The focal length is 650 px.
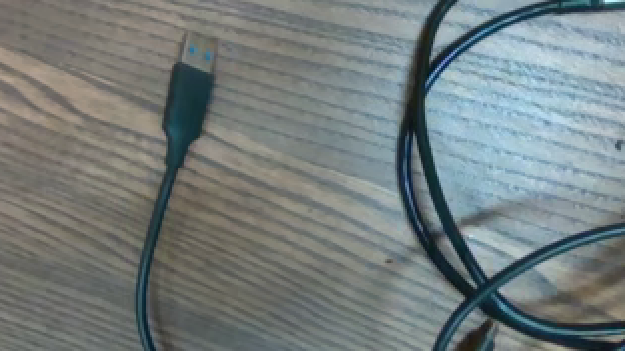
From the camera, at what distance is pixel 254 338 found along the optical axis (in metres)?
0.260

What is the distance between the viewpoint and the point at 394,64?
0.254m

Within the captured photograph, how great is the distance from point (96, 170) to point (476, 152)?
0.485ft

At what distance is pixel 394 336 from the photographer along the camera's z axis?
25.8cm

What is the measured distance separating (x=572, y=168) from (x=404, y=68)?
0.078 meters

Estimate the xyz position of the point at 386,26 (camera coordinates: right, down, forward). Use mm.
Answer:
(29, -56, 254)

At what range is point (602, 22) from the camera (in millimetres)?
250

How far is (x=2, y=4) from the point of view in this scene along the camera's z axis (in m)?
0.260

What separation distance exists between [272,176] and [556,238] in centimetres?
11.6

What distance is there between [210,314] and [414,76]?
12.4 centimetres

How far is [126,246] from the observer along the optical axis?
0.855 ft

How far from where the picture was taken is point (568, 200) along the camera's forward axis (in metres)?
0.253

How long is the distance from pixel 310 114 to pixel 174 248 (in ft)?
0.246

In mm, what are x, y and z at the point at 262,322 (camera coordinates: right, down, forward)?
(-20, 59, 259)

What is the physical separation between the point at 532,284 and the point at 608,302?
33mm

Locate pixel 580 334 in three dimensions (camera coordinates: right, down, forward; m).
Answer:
(0.109, 0.064, 0.251)

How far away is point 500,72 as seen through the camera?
9.94 inches

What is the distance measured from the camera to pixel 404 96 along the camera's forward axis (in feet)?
0.834
